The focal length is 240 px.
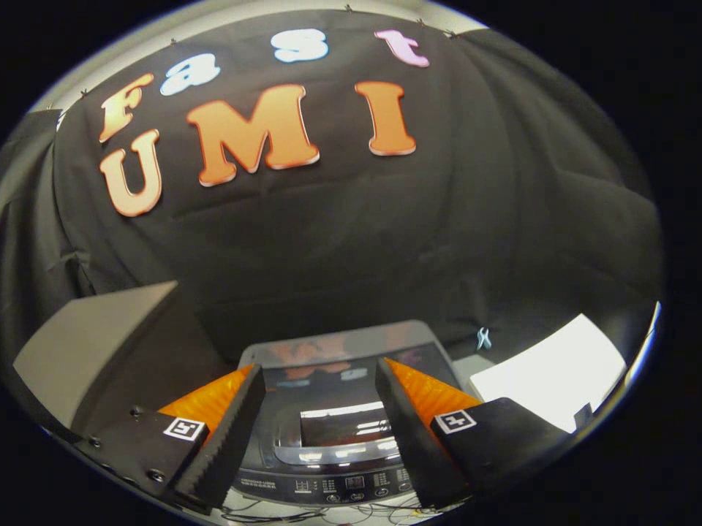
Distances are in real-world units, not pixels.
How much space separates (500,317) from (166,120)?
72.14 inches

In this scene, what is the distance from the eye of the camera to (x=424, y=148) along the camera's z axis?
2.303ft

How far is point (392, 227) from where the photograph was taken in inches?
31.15

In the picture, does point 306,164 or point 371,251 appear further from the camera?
point 371,251

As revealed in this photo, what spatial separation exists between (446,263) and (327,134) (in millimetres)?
698

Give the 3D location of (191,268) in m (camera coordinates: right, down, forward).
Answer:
(-0.554, 0.020, 0.688)

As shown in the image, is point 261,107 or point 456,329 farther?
point 456,329

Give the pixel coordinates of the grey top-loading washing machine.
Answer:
(347, 343)

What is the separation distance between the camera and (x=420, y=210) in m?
0.789

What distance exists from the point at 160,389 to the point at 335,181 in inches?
28.61

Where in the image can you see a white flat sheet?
(549, 377)

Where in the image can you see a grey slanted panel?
[91,351]

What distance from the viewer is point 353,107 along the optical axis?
59.9cm

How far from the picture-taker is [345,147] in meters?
0.652

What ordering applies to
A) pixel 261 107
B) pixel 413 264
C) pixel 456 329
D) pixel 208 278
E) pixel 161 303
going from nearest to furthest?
pixel 161 303, pixel 261 107, pixel 208 278, pixel 413 264, pixel 456 329

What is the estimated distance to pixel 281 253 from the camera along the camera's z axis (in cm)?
74.0

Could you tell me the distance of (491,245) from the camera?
3.007ft

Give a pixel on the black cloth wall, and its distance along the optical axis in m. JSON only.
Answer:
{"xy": [317, 234], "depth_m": 0.743}

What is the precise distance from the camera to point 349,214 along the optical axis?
741 millimetres

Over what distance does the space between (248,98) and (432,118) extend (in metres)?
0.637

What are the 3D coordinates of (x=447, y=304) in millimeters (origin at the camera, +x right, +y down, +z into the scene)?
(443, 210, 995)
